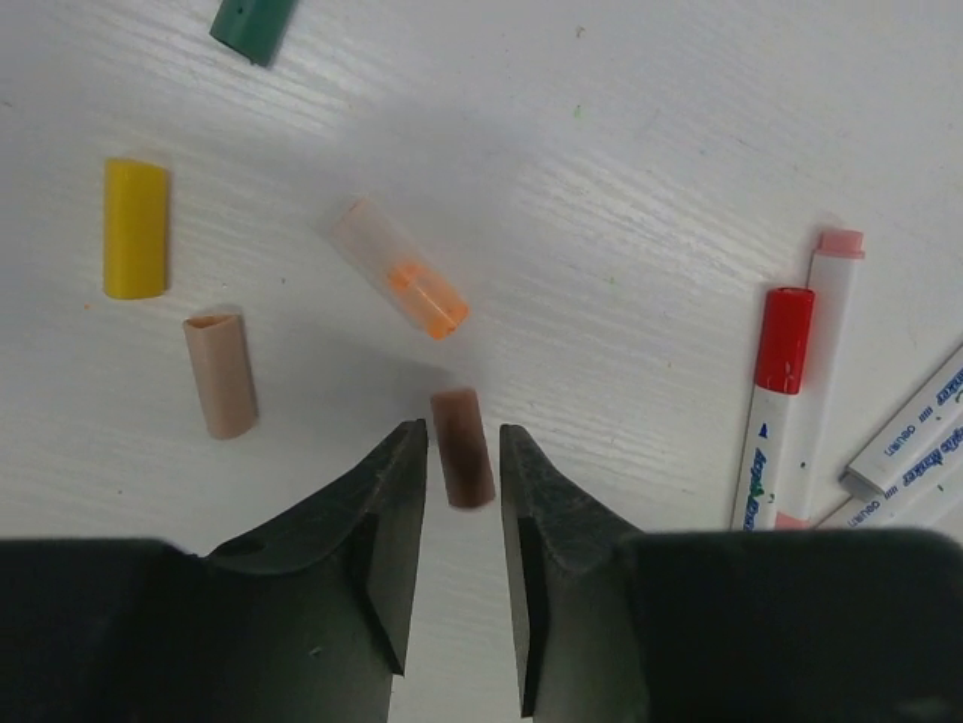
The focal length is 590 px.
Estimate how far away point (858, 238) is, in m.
0.164
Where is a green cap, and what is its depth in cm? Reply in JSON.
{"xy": [249, 26], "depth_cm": 12.4}
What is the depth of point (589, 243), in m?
0.159
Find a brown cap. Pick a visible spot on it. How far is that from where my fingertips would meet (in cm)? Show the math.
Where the fingertips would meet: pixel (462, 434), depth ≈ 14.9 cm
Brown cap: pixel (470, 482), depth ≈ 16.1 cm
Forward = object depth - fingertip depth = 16.1 - 14.9 = 1.2 cm
Right of the fingertips ≈ 0.2 cm
Down from the fingertips ≈ 1.5 cm
Total distance = sqrt(forward^2 + right^2 + down^2) = sqrt(1.2^2 + 0.2^2 + 1.5^2) = 1.9 cm
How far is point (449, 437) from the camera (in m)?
0.162
